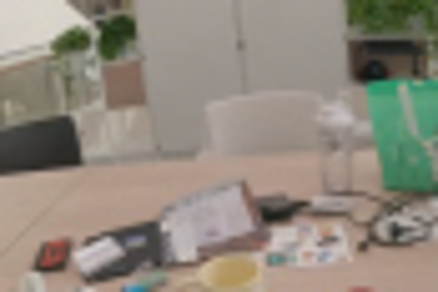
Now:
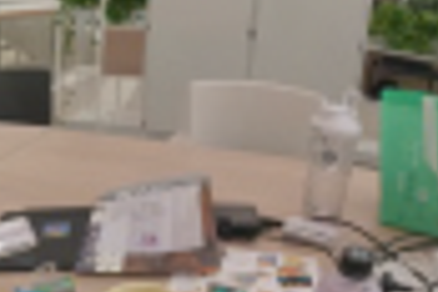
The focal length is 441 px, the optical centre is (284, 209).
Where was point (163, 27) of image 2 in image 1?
[156, 55]
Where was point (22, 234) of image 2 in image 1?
[111, 249]
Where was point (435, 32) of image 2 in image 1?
[408, 10]
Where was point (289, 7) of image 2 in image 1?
[269, 14]
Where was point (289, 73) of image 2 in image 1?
[282, 74]
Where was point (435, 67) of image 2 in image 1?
[415, 43]
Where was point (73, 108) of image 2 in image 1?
[85, 145]
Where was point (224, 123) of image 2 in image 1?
[240, 133]
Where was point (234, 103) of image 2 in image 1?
[245, 115]
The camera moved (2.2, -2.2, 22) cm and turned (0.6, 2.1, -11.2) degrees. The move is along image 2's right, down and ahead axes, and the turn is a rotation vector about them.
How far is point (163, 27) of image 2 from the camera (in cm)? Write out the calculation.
In image 1: (156, 55)
Lens distortion: too large to triangulate
Estimated depth ≈ 285.5 cm
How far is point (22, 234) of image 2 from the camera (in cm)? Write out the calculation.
In image 1: (111, 249)
Lens distortion: too large to triangulate
Estimated depth ≈ 59.3 cm
